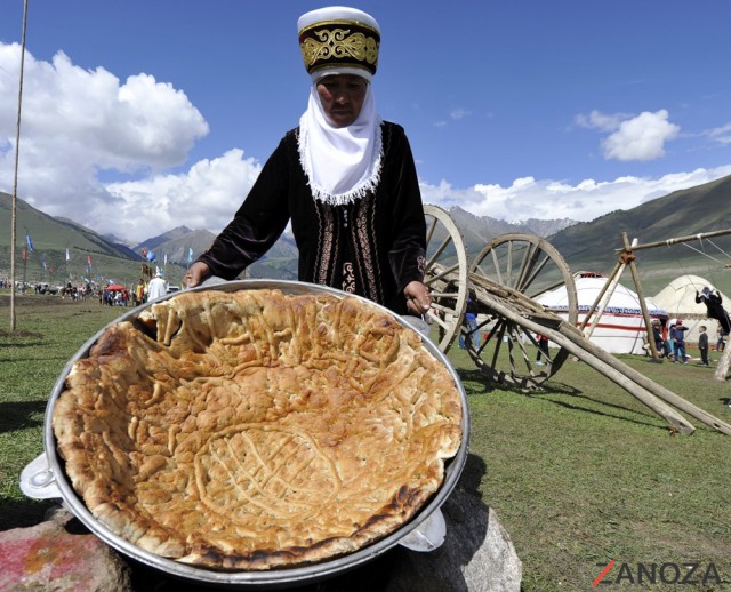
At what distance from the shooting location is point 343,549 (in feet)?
3.49

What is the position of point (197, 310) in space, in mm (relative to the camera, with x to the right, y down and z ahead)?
(-534, 45, 1598)

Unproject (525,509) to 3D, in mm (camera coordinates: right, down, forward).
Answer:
(927, 1230, 2912)

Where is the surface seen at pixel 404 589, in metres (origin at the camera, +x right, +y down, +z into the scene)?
(0.12, 0.89, 1.53)

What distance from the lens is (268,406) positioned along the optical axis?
1.64 meters

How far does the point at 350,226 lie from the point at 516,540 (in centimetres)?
175

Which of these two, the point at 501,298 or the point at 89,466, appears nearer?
the point at 89,466

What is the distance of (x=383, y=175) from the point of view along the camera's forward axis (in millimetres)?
2193

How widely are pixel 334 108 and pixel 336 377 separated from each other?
115cm

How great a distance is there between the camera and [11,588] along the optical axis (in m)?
1.12

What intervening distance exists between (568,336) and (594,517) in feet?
12.1

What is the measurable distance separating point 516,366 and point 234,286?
35.5 ft

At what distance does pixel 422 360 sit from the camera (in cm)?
158

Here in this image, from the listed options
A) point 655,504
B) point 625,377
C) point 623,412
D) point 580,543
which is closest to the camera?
point 580,543

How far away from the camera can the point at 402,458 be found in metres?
1.39

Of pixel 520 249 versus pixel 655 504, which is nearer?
pixel 655 504

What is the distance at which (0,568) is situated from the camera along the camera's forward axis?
1167 mm

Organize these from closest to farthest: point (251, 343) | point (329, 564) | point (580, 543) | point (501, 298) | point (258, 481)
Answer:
point (329, 564) < point (258, 481) < point (251, 343) < point (580, 543) < point (501, 298)

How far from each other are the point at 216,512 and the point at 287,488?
0.70 ft

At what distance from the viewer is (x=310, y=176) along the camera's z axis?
85.8 inches

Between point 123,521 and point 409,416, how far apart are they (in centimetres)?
80

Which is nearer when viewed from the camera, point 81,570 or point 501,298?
point 81,570

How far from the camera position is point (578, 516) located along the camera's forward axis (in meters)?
2.86
